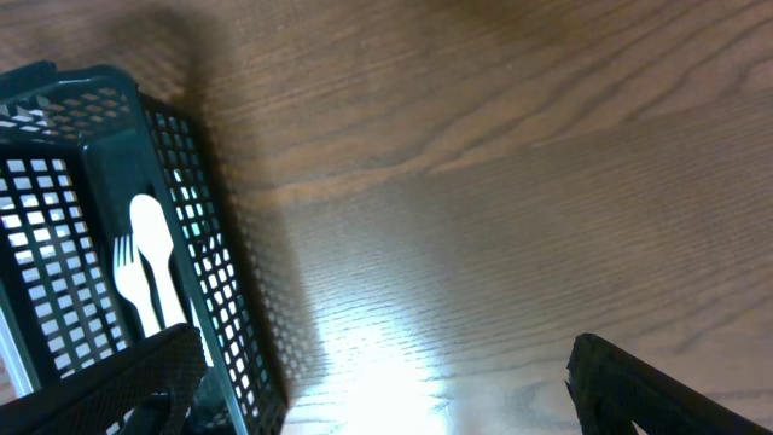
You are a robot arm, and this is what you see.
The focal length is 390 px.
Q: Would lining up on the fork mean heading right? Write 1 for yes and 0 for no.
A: 0
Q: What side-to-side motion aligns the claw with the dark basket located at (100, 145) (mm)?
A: I need to move sideways to line up with the dark basket, and the move is 226 millimeters left.
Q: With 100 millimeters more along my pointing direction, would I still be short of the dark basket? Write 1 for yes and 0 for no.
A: 1
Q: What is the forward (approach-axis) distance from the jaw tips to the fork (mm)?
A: The gripper's remaining advance to be level with the fork is 187 millimeters.
